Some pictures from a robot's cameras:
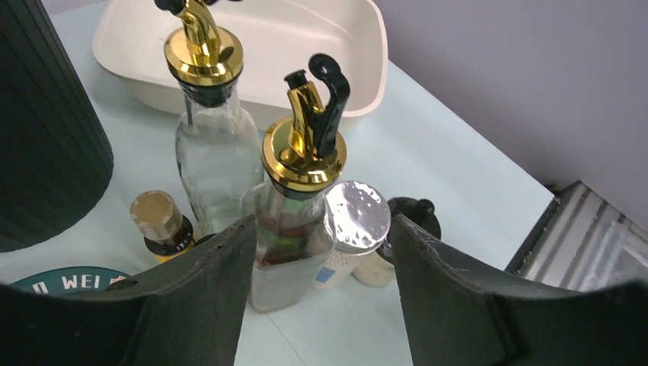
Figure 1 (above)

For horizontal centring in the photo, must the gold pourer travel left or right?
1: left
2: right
2
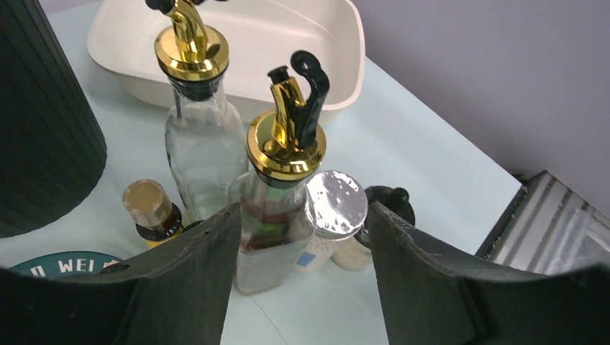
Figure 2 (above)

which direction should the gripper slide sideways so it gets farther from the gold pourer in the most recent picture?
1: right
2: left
1
